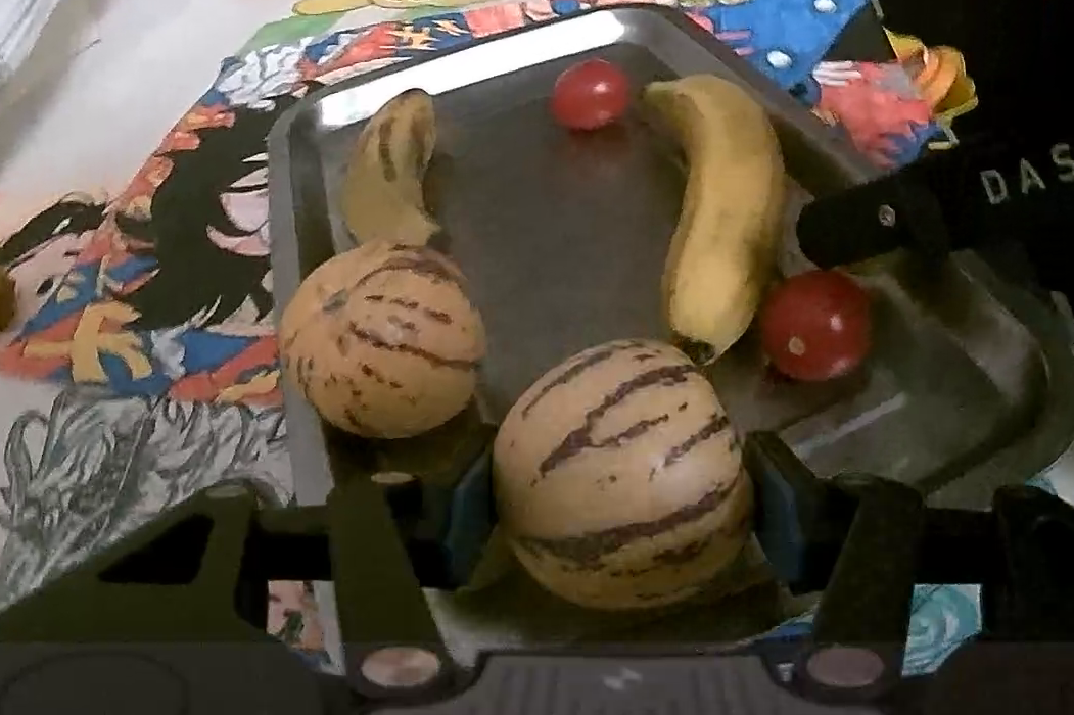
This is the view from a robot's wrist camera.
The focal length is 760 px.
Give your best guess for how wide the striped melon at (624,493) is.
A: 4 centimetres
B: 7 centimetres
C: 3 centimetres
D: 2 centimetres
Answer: A: 4 centimetres
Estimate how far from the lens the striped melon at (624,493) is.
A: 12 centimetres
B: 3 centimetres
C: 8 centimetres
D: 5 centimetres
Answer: A: 12 centimetres
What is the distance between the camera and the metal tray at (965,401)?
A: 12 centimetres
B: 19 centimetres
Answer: B: 19 centimetres
